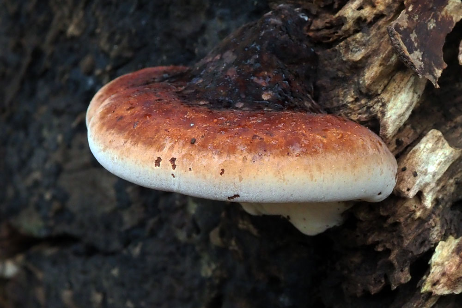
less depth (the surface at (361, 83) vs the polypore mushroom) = The polypore mushroom.
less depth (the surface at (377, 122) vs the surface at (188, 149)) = The surface at (188, 149).
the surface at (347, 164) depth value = 22.8 cm.
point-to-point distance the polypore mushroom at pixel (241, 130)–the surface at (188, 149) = 2.2 cm.
